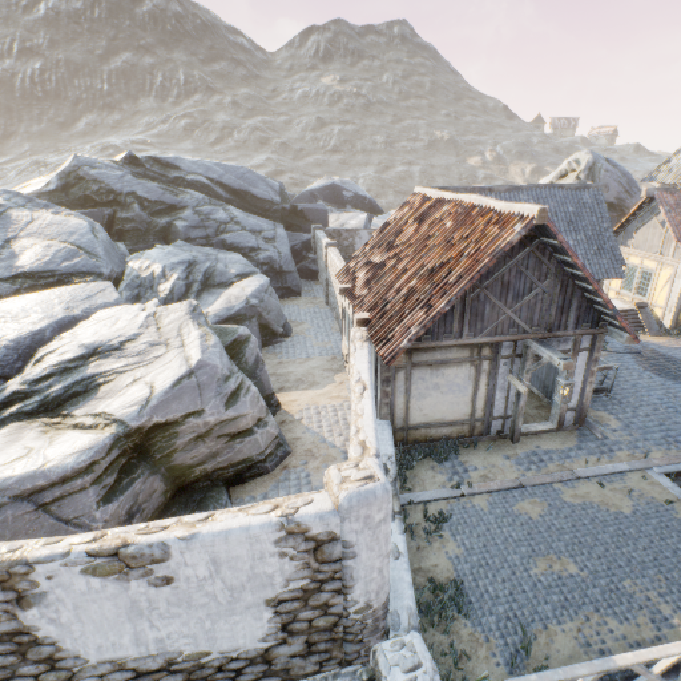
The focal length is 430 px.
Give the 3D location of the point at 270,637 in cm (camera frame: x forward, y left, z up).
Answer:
(571, 90, -392)

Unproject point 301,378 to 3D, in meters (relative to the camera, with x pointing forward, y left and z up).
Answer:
(14.76, 1.30, -1.29)

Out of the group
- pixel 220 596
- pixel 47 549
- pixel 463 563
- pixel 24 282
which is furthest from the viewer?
pixel 24 282

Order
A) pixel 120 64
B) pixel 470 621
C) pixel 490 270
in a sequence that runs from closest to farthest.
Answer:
pixel 470 621 → pixel 490 270 → pixel 120 64

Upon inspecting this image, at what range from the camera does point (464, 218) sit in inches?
410

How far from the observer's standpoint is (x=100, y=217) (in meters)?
21.6

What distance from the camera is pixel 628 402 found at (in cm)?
1271

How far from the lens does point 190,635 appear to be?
5463 mm

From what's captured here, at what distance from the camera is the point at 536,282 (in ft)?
30.7

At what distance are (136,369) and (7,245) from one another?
912cm

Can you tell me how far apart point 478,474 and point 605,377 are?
251 inches

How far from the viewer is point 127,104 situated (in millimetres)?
76290

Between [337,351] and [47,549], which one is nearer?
[47,549]

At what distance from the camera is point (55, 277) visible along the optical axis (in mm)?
13966

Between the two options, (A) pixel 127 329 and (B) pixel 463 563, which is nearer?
(B) pixel 463 563

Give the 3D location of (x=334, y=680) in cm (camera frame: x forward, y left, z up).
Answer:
(528, 6, -417)

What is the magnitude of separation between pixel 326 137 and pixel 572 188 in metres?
65.6

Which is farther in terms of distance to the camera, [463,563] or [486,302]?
[486,302]

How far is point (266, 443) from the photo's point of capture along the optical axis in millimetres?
10066

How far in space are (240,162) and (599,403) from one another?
2352 inches

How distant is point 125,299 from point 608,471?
16.4 metres

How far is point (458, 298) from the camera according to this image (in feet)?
30.2

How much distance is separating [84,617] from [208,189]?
2391cm
